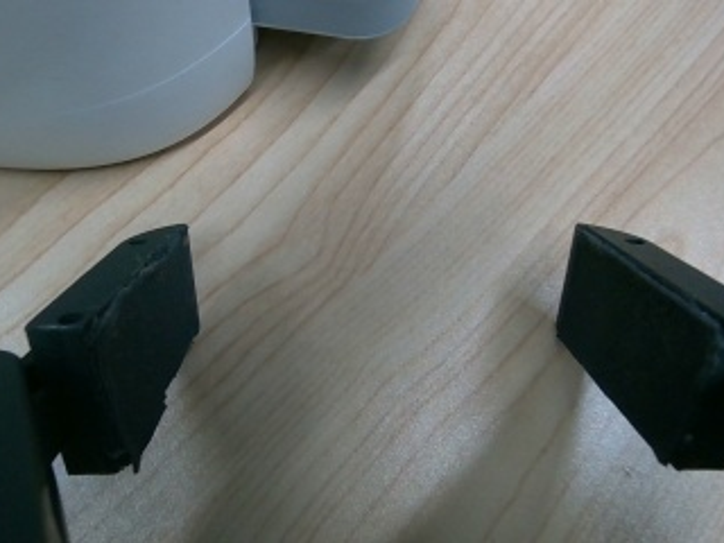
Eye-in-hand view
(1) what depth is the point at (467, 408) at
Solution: about 9.7 cm
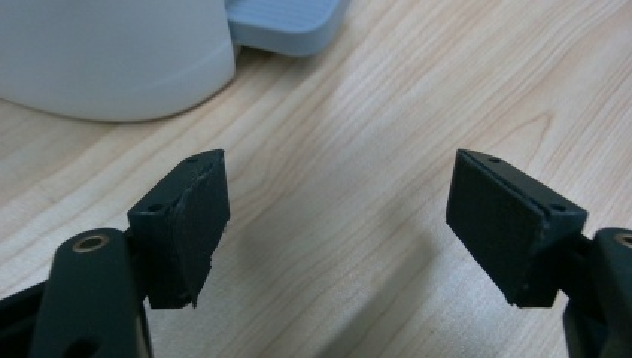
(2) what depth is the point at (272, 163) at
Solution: about 12.4 cm
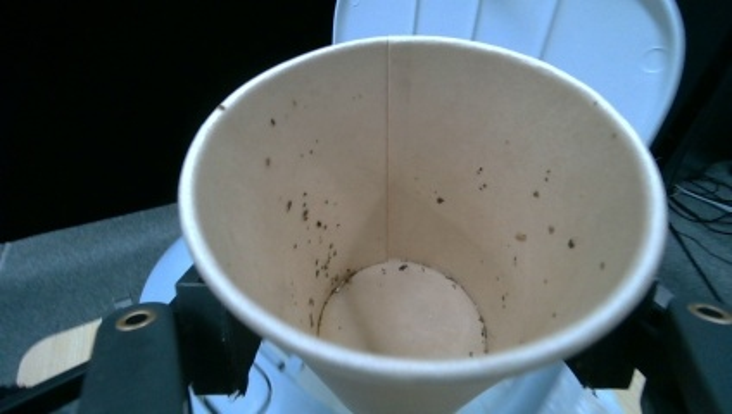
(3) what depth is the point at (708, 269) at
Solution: about 128.5 cm
